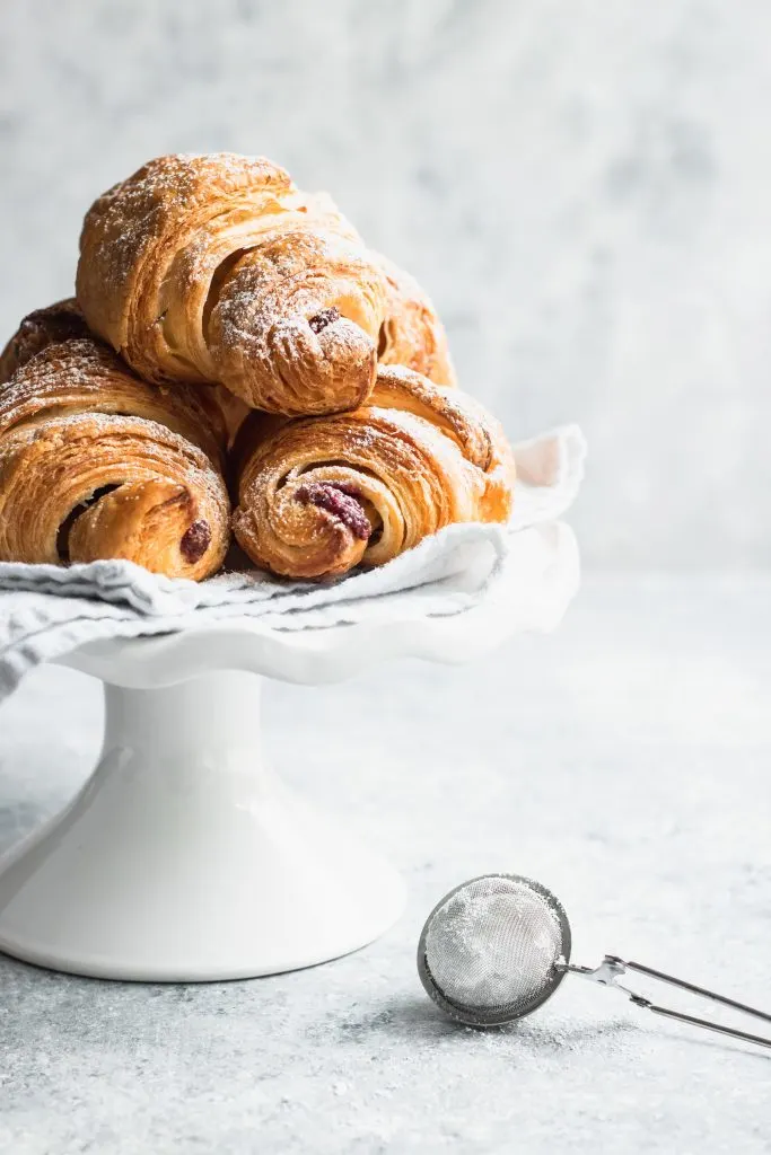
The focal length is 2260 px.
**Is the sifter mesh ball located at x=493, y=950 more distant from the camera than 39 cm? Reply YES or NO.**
YES.

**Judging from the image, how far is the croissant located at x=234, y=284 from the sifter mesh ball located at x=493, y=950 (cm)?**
22.4 cm.

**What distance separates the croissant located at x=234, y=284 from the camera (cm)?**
71.4 cm.

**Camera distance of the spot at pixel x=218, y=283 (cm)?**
72.4 cm.

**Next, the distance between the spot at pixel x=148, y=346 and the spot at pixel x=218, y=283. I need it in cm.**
3.1 cm.

